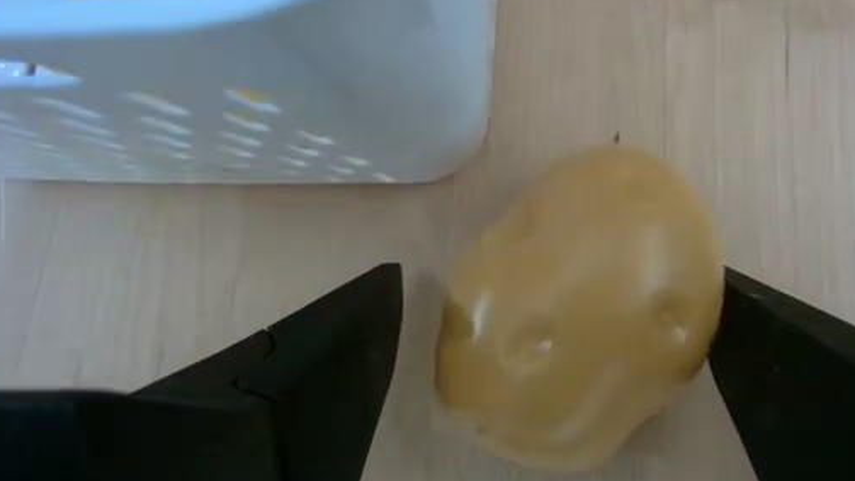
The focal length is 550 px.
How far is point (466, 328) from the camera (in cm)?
8.9
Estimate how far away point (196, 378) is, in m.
0.064
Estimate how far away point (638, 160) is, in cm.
9.4
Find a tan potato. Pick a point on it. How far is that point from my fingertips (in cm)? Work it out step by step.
Where the fingertips would meet: at (550, 293), depth ≈ 11.0 cm
Tan potato: at (577, 303), depth ≈ 8.3 cm
Forward = object depth − fingertip depth = 8.3 − 11.0 = -2.7 cm
Right of the fingertips ≈ 0.2 cm
Down from the fingertips ≈ -0.3 cm
Distance = √(forward² + right² + down²) = √((-2.7)² + 0.2² + (-0.3)²) = 2.7 cm
